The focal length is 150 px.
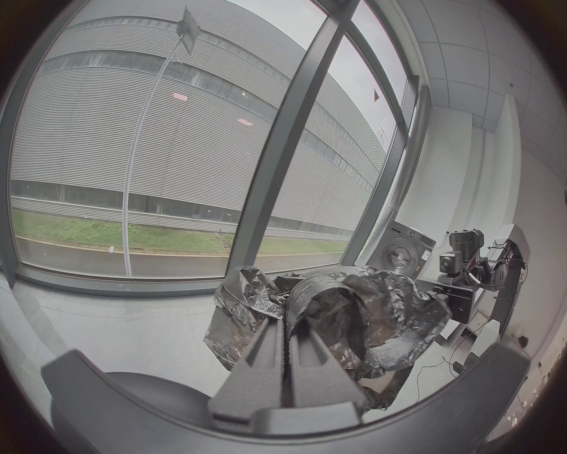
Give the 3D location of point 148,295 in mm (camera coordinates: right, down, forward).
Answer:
(-670, 340, 571)

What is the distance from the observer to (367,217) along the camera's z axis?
59.74 inches

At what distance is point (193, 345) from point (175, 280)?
0.358m

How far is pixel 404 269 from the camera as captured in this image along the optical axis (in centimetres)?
130.9

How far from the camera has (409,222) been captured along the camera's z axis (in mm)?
1439

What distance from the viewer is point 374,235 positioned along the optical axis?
1.628 m

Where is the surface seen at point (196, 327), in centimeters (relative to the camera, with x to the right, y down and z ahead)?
(-41.8, 48.1, 59.9)

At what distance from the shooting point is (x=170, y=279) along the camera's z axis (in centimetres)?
69.1

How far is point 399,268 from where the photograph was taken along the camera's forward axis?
133.8cm

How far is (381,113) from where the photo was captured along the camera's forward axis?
0.960 m

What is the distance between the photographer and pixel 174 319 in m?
0.576

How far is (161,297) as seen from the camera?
2.065 ft

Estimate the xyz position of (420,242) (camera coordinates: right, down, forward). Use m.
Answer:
(1.382, 0.152, 1.219)
